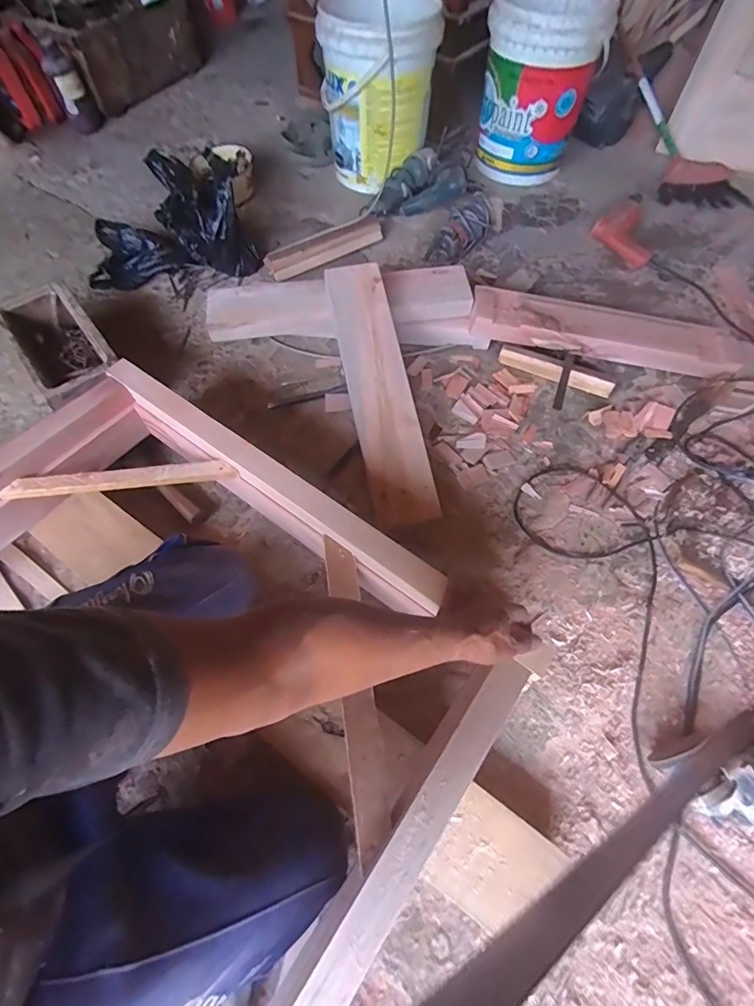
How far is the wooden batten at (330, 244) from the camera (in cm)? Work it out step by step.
Opposite edges: (268, 270), (381, 225)
Real size ~ 31.5 cm
Apparent size = sqrt((381 - 268)**2 + (270 - 225)**2) = 122 px
Focal length ~ 460 px
Distance = focal length * real size / apparent size = 460 * 31.5 / 122 = 118.8 cm
